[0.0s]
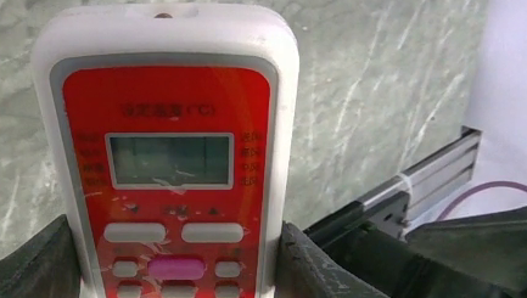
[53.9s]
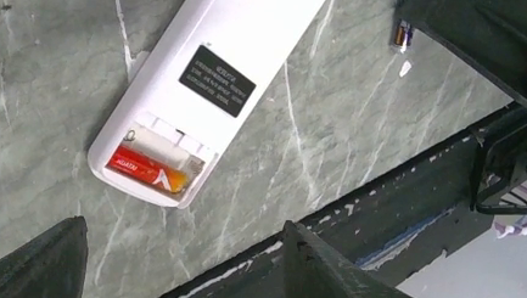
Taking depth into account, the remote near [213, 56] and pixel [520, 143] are 33.3 cm apart.
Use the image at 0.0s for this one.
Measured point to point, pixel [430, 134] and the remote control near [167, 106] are 53.2 cm apart.
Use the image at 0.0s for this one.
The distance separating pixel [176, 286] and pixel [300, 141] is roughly 28.2 cm.
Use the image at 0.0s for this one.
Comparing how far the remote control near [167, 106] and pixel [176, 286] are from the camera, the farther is pixel [176, 286].
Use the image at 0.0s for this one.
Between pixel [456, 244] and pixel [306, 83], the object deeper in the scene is pixel [306, 83].
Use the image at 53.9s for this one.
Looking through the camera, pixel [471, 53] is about 27.8 cm away.
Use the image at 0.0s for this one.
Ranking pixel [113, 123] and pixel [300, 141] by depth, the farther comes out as pixel [300, 141].
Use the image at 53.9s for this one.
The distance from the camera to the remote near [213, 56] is 21.1 cm.
